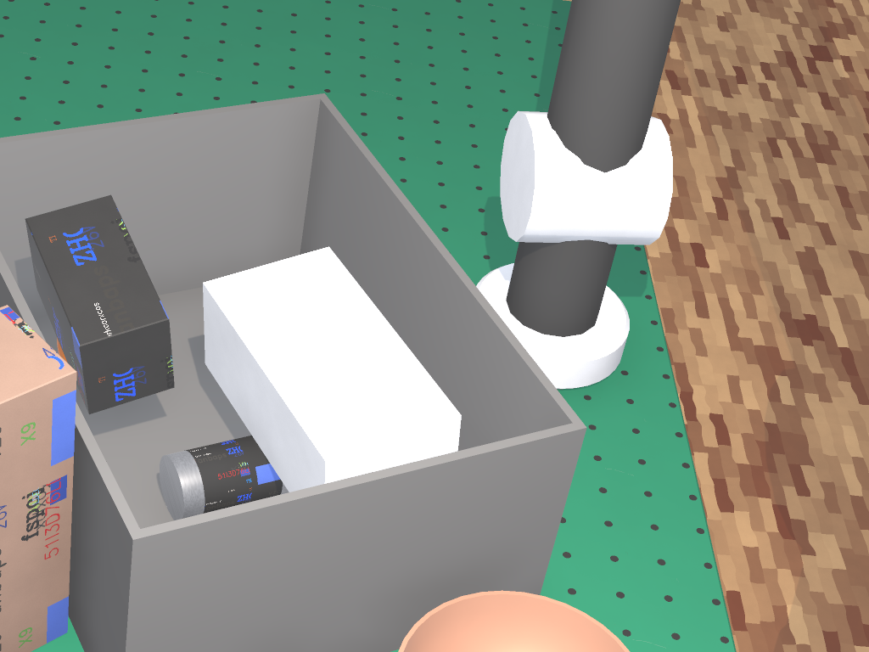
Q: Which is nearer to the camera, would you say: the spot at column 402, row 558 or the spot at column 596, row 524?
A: the spot at column 402, row 558
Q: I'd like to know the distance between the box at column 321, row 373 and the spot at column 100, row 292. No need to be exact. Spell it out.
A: sixteen centimetres
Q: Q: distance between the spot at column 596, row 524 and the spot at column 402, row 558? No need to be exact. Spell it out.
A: twenty-three centimetres
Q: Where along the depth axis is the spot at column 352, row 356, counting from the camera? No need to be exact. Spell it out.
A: one hundred nineteen centimetres
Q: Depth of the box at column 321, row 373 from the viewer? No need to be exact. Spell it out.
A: one hundred seventeen centimetres
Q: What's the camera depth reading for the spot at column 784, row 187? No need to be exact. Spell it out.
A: three hundred eighteen centimetres
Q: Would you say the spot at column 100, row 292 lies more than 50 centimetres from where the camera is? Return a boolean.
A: true
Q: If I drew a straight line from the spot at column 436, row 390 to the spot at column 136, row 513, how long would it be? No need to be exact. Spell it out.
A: twenty-three centimetres
